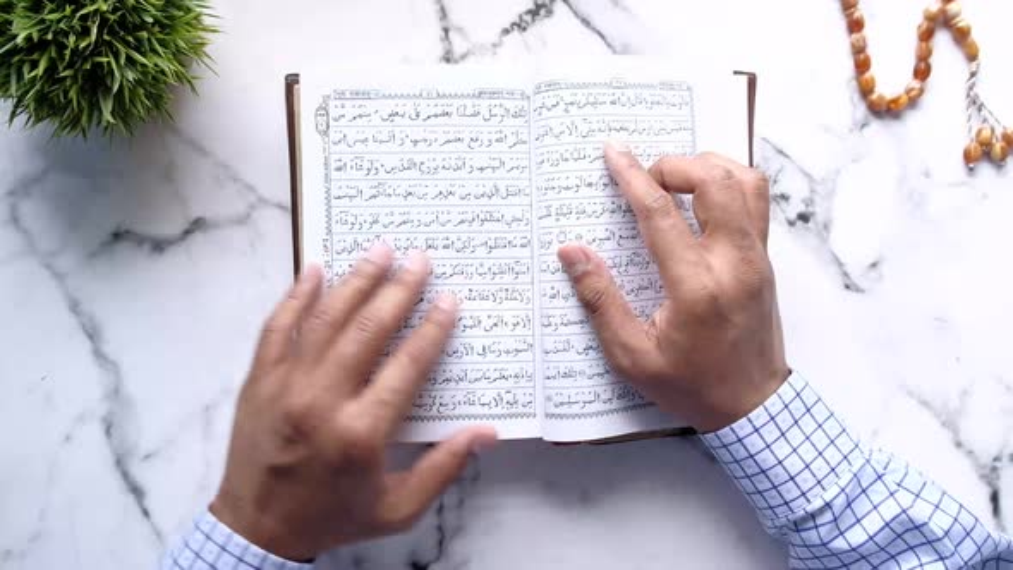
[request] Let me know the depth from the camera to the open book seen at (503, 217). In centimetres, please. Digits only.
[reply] 76.0
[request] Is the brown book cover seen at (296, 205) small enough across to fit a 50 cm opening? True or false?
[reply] True.
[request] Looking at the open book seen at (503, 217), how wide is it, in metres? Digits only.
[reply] 0.267
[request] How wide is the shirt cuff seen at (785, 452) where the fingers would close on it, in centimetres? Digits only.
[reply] 7.1
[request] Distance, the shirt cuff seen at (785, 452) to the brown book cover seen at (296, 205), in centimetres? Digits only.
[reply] 32.5
